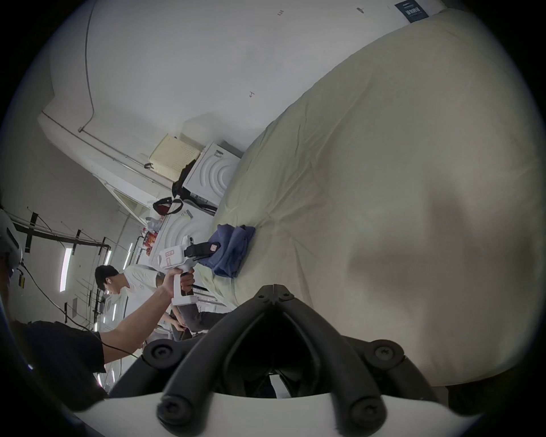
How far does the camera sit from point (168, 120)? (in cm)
132.6 cm
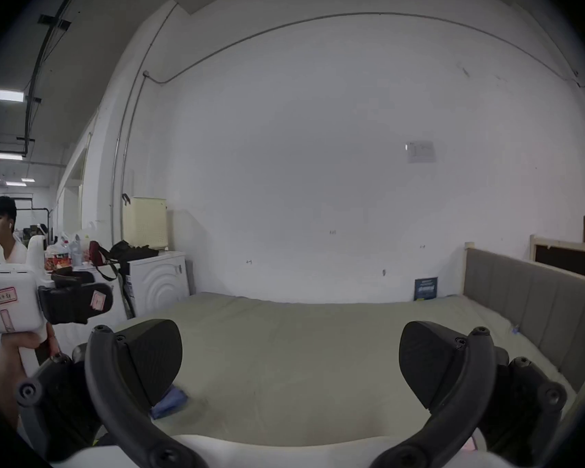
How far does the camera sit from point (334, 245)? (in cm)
128.6 cm
